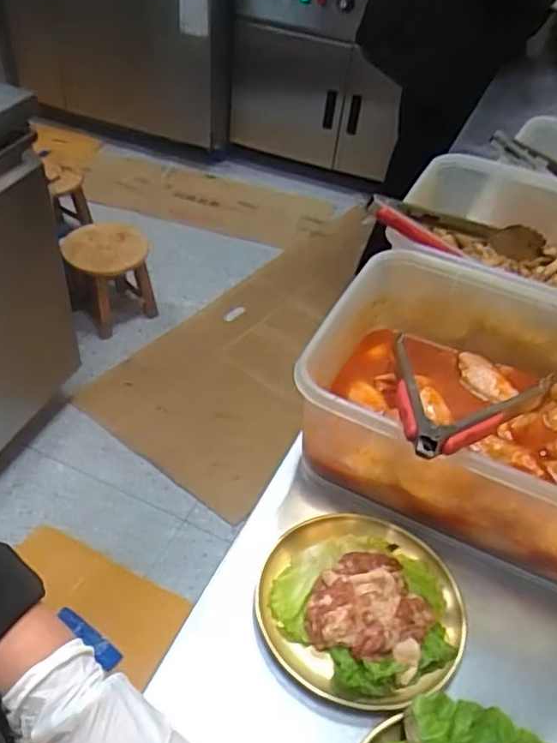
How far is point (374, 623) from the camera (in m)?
0.50
